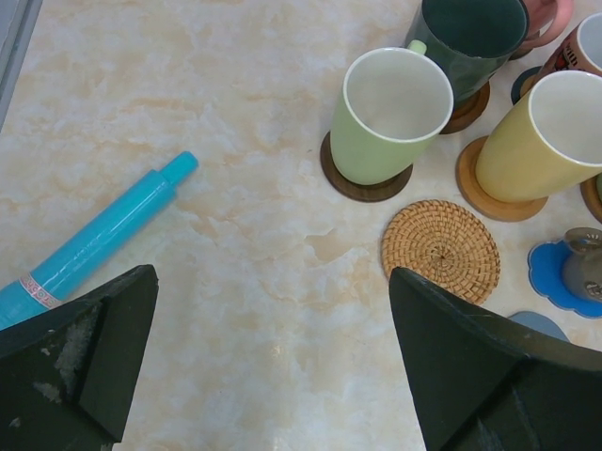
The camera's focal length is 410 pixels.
Give an estimate of the distance between the woven round coaster near (x=440, y=249) and the turquoise pen near (x=81, y=249). [millimeters] 310
Which of these two is further from the camera: the blue flower-shaped coaster near (x=556, y=272), the turquoise pen near (x=81, y=249)? blue flower-shaped coaster
Quick one: depth of the woven round coaster near (x=440, y=249)? [millimeters] 378
Tell me the distance between the camera and the spot at (x=144, y=62). [millimeters] 411
Camera-to-spot at (x=486, y=425) range? [millimeters] 85
Looking at this photo, what's the depth of the spot at (x=369, y=283)? [millimeters] 367
What's the range from the camera to the spot at (x=308, y=184)? [millimeters] 389
I need to know which of the spot at (x=67, y=26) and the spot at (x=408, y=63) is farther from the camera. spot at (x=67, y=26)
